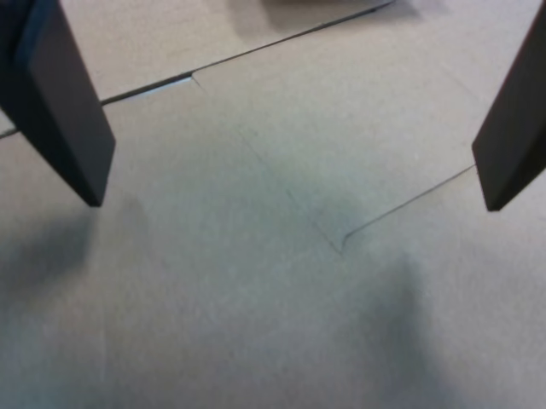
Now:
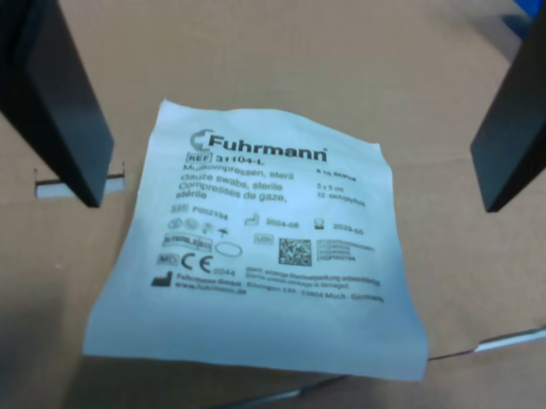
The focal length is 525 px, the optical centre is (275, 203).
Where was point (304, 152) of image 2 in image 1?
out of view
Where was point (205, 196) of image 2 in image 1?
out of view
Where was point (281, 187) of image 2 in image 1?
out of view
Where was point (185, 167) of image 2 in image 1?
out of view
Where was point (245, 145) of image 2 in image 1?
out of view
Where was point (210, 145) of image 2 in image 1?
out of view
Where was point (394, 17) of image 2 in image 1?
out of view
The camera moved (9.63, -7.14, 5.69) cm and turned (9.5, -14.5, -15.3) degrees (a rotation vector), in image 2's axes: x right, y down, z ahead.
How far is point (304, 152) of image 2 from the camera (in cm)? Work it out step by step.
Same point in image 1: out of view, so can't triangulate
Estimated depth ≈ 16.0 cm
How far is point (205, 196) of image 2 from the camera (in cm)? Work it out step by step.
Same point in image 1: out of view, so can't triangulate
Estimated depth ≈ 14.2 cm
